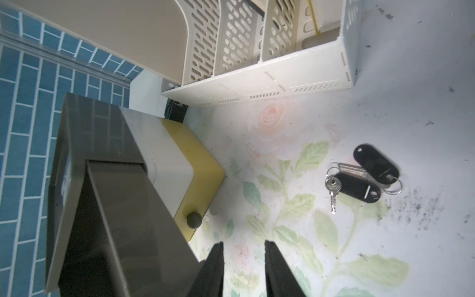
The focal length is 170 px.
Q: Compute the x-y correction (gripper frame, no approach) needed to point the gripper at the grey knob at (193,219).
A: Left by 0.088 metres and down by 0.156 metres.
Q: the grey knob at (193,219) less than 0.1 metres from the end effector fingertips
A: No.
